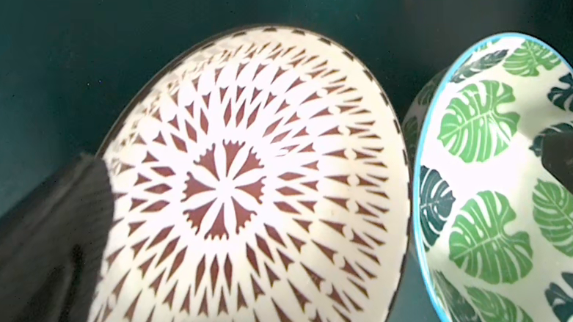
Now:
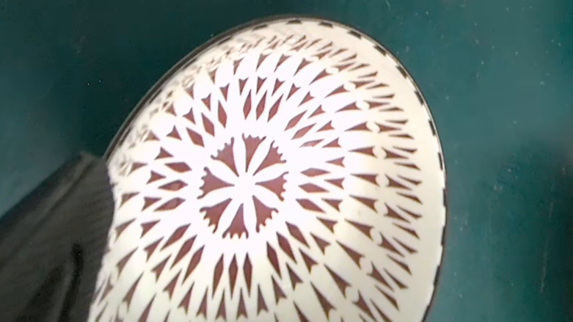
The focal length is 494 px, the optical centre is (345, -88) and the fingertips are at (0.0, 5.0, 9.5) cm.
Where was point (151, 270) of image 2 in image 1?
[138, 267]
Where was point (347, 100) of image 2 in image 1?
[320, 106]
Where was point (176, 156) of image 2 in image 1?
[161, 161]
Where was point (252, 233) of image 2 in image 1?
[232, 235]
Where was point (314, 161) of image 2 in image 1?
[290, 166]
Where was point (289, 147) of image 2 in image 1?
[267, 153]
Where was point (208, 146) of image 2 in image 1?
[191, 151]
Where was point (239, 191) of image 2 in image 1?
[220, 194]
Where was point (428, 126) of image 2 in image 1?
[392, 125]
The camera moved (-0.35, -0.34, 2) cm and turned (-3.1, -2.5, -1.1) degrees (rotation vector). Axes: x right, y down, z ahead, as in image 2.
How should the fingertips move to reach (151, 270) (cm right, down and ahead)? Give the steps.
Same point in image 1: (138, 267)
Lens distortion: small
Corrected for the turn = (138, 267) rotated by (3.1, 2.5, 1.1) degrees = (164, 219)
Shift in y = 219 - 270 = -51 px
Pixels from centre = 219 - (-88) = 307 px
Depth = (focal length * move down - pixels from centre * move ahead) / shift = (494 * (-0.34) - 307 * 2) / (-51) = (-167.96 - 614) / (-51) = -781.96 / (-51) = 15.3 cm
Right of the camera ≈ -6.0 cm
Down from the camera ≈ 10.4 cm
Offset = (right, down, depth) - fingertips = (-6.0, 10.4, 15.3) - (0.0, 5.0, 9.5) = (-6.0, 5.4, 5.8) cm
Is that point where the fingertips would close? no
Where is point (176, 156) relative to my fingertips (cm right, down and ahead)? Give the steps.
Same point in image 1: (161, 161)
Lens distortion: small
Corrected for the turn = (161, 161) rotated by (3.1, 2.5, 1.1) degrees = (185, 122)
Shift in y = 122 - 156 = -34 px
Pixels from centre = 122 - (-88) = 210 px
Depth = (focal length * move down - pixels from centre * move ahead) / shift = (494 * (-0.34) - 210 * 2) / (-34) = (-167.96 - 420) / (-34) = -587.96 / (-34) = 17.3 cm
Right of the camera ≈ -5.9 cm
Down from the camera ≈ 8.0 cm
Offset = (right, down, depth) - fingertips = (-5.9, 8.0, 17.3) - (0.0, 5.0, 9.5) = (-5.9, 3.0, 7.8) cm
Is that point where the fingertips would close? no
